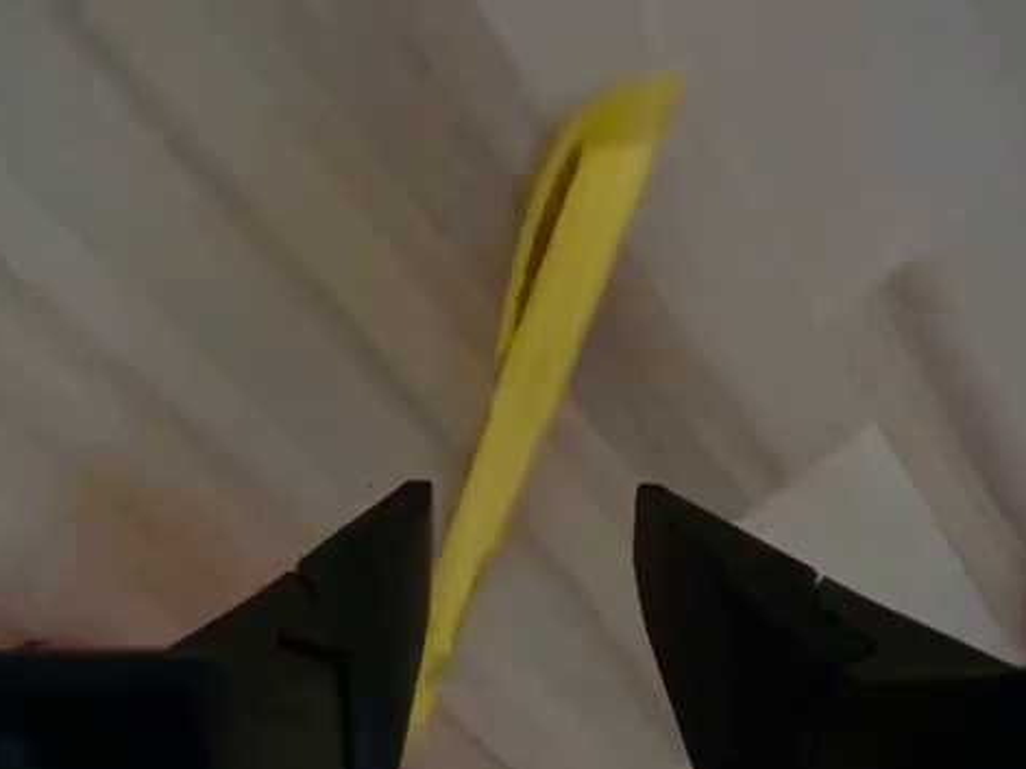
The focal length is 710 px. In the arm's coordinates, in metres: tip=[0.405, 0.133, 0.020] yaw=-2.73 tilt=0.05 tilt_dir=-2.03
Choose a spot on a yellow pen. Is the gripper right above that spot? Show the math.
Yellow pen: at (547, 349)
Spot straight below the gripper: (529, 454)
Error right in the image ≈ 0.003 m
Error up in the image ≈ 0.021 m
Image right, in the arm's axes = (cos(yaw), sin(yaw)) = (cos(-2.73), sin(-2.73)) = (-0.916, -0.400)
Image up, in the arm's axes = (-sin(yaw), cos(yaw)) = (0.400, -0.916)
Move = error right × image right + error up × image up = 0.003 × (-0.916, -0.400) + 0.021 × (0.400, -0.916) = (0.006, -0.020) m
Goal = tip + move = (0.405, 0.133) + (0.006, -0.020) = (0.411, 0.113) m
Length of the move = √(0.006² + (-0.020)²) = 0.021 m
Lined up (within 0.02 m)? 0.021 ≥ 0.02, so no
